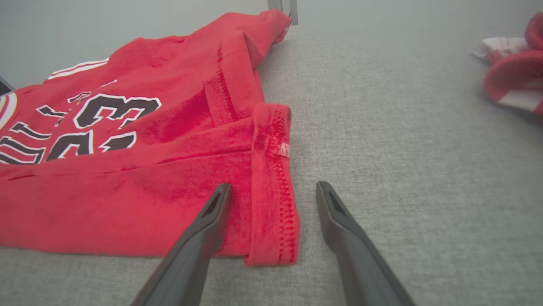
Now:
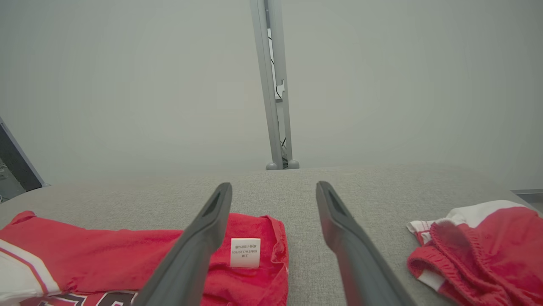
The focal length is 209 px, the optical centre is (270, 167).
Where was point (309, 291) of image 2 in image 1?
[331, 128]
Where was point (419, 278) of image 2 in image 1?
[500, 100]
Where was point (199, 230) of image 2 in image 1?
on the gripper
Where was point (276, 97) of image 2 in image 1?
out of view
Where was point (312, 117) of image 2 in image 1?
out of view
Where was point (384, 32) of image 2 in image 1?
out of view
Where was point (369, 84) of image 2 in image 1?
out of view
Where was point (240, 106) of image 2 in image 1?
out of view
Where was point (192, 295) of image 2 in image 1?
on the gripper
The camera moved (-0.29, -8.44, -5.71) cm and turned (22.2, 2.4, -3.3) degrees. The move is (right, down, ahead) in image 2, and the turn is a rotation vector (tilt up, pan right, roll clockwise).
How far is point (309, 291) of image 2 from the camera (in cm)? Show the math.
Match in image 1: (331, 128)
Lens distortion: small
Corrected for the turn = (331, 128) rotated by (-22.2, -2.4, 3.3) degrees = (322, 213)
Disparity in y = 213 − 291 = -78 px
Pixels from centre = 213 − 167 = 46 px
Depth = (focal length × move down − pixels from centre × move ahead) / disparity = (209 × (-8.44) − 46 × (-5.71)) / (-78) = (-1763.96 − (-262.66)) / (-78) = -1501.3 / (-78) = 19.2 cm
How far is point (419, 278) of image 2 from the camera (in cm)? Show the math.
Match in image 1: (500, 100)
Lens distortion: too large to triangulate
Estimated depth ≈ 18.6 cm
